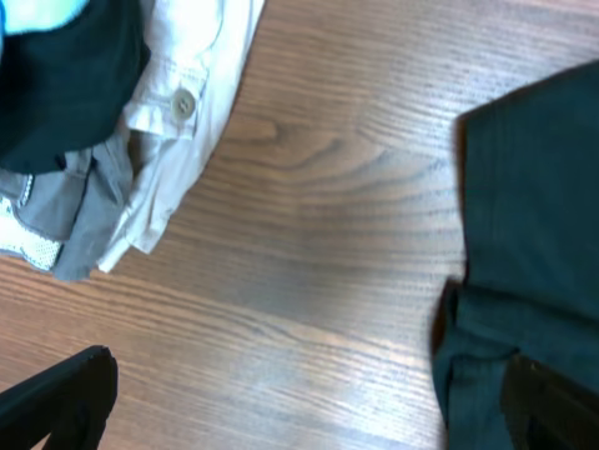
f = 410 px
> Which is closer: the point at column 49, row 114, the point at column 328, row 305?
point at column 49, row 114
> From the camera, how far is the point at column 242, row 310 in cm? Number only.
27.6
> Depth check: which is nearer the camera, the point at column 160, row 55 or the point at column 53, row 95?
point at column 53, row 95
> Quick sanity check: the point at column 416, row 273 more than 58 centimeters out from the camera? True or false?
false
